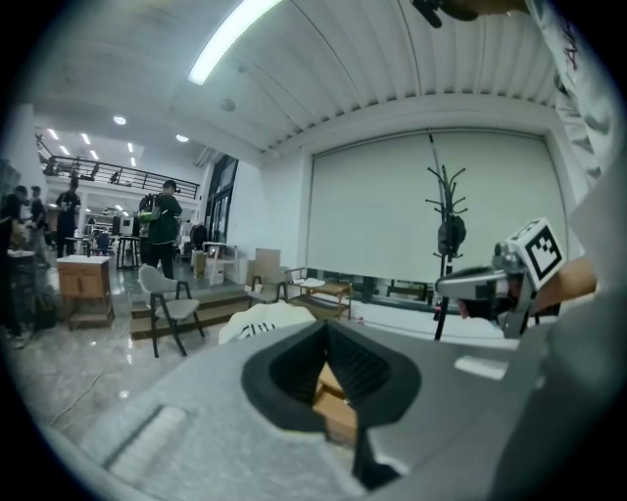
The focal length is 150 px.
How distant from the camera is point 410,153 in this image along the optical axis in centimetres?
147.4

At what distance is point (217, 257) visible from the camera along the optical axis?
234.3cm

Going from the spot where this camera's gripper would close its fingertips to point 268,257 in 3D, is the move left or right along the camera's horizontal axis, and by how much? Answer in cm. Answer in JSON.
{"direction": "left", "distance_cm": 88.7}

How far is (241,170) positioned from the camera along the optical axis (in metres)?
3.156

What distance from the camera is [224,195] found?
4.155 metres

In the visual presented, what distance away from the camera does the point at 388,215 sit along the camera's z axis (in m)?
1.618

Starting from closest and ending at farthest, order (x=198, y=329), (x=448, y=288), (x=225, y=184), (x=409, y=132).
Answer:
(x=448, y=288)
(x=198, y=329)
(x=409, y=132)
(x=225, y=184)

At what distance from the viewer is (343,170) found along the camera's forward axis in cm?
195.6

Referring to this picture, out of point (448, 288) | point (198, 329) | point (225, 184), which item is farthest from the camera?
point (225, 184)

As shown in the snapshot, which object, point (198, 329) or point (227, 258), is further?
point (227, 258)

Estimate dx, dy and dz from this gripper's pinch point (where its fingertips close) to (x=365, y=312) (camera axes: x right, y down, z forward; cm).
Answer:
(47.5, 72.3, 140.8)

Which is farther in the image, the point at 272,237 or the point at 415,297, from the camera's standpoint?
the point at 272,237

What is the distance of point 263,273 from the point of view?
7.773 feet

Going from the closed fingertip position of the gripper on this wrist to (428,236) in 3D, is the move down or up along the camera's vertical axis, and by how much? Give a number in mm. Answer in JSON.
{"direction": "up", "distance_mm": 122}

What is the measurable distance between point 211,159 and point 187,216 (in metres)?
2.734

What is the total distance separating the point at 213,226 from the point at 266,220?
11.811 feet

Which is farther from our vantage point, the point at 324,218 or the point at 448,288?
the point at 324,218

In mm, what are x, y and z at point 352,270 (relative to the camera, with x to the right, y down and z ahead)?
(375, 349, 1821)

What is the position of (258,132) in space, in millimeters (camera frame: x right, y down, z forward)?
(-1062, -1829, 2000)

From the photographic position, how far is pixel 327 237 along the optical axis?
2.038 m

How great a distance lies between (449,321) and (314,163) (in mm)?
2769

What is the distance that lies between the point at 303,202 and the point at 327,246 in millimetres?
742

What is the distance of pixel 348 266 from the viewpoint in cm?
185.4

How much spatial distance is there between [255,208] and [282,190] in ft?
2.571

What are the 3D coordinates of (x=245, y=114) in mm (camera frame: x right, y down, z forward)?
(-1105, -1842, 1583)

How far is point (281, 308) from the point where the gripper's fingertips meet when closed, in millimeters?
1490

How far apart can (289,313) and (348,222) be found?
1277mm
